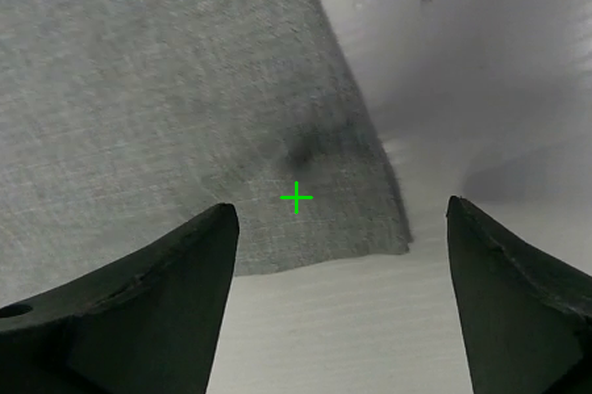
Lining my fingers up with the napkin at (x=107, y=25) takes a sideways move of 72 millimeters left.
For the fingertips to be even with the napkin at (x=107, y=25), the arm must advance 50 millimeters.
